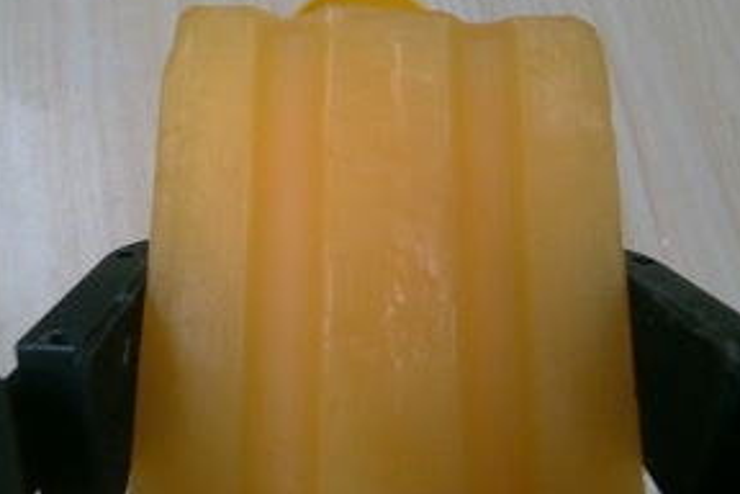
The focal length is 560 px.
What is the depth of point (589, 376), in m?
0.076
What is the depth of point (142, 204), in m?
0.215
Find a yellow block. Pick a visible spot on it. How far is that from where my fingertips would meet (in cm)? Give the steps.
Where the fingertips would meet: at (361, 271), depth ≈ 11.2 cm
Yellow block: at (384, 392), depth ≈ 7.3 cm
Ahead = object depth − fingertip depth = 7.3 − 11.2 = -3.9 cm
Right of the fingertips ≈ 0.0 cm
Down from the fingertips ≈ 1.3 cm
Straight-line distance = √(ahead² + right² + down²) = √((-3.9)² + 0.0² + 1.3²) = 4.1 cm
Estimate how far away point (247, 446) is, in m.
0.075
